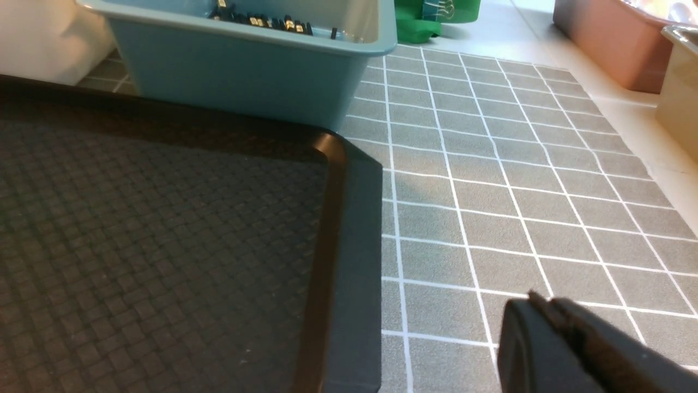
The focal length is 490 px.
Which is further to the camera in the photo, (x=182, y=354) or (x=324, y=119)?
(x=324, y=119)

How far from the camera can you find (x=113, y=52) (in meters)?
0.534

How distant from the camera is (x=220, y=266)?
30.7 centimetres

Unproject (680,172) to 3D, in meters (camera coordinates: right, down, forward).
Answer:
(0.358, -0.037, 0.554)

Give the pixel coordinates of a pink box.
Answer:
(611,43)

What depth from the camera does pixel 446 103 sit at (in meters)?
0.586

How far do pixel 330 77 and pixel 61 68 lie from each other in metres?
0.252

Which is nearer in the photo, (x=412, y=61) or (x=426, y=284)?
(x=426, y=284)

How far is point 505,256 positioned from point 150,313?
247 millimetres

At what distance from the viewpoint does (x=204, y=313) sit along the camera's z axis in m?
0.276

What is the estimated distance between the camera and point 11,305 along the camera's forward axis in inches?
10.16

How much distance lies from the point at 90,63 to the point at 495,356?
0.463 metres

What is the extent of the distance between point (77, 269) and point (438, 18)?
0.680 m

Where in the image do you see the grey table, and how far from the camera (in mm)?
[518,174], 478 mm

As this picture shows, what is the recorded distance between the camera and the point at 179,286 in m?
0.288

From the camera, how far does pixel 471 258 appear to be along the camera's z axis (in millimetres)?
363

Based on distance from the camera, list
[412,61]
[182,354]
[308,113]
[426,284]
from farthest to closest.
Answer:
[412,61] > [308,113] > [426,284] > [182,354]

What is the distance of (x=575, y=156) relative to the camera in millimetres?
536

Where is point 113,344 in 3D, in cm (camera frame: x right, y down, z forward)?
(-12.3, 7.0, 24.9)
